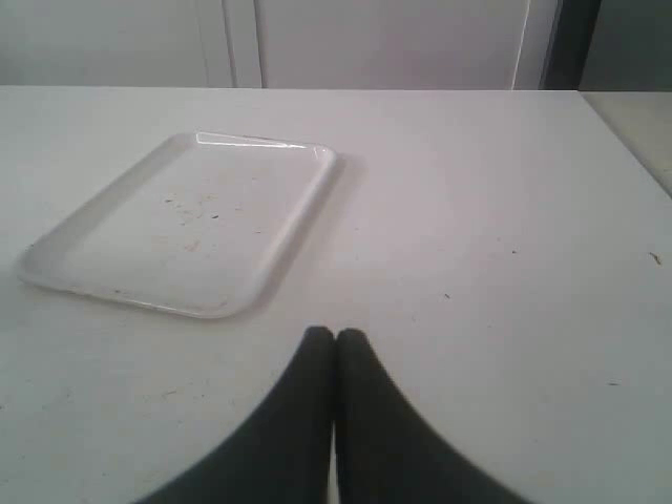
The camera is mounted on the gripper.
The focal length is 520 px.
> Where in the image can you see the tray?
(177, 226)
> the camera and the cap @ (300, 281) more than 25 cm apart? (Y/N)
no cap visible
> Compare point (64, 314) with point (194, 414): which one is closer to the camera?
point (194, 414)
